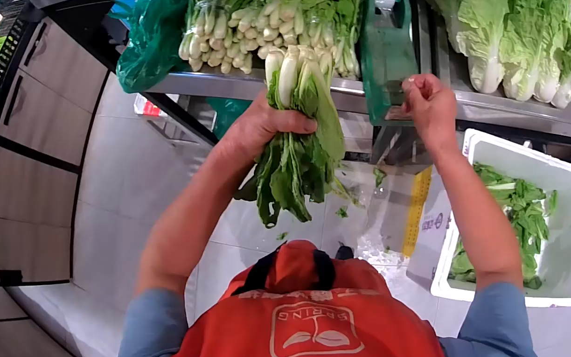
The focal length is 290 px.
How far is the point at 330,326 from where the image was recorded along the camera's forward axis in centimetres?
24.4

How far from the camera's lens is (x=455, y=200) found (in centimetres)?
34.2

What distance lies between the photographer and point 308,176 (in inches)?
13.94

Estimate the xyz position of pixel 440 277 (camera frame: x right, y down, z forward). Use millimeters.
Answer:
(363, 252, 592)

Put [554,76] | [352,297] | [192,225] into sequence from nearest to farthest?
[352,297] → [192,225] → [554,76]

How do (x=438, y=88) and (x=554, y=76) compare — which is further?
(x=554, y=76)

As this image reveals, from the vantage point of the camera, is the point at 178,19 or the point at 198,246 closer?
the point at 198,246

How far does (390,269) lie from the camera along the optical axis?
1.246 metres

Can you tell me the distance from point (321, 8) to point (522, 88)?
1.598 ft

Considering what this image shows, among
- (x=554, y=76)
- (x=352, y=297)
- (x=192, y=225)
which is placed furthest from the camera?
(x=554, y=76)

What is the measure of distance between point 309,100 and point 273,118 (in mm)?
45

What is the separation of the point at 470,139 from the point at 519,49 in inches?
11.18

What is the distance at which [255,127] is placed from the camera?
325 millimetres

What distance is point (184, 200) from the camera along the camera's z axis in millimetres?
338

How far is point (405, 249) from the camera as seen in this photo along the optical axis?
1.220 meters

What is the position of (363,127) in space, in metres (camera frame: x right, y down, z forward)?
(0.382, -0.249, 1.357)

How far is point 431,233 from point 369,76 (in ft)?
1.577

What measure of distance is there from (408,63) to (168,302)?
55.4cm

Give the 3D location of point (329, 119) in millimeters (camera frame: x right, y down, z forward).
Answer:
(51, -68, 326)

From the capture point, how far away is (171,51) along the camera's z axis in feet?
1.764

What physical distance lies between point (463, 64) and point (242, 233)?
1.168m

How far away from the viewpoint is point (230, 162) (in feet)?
1.114
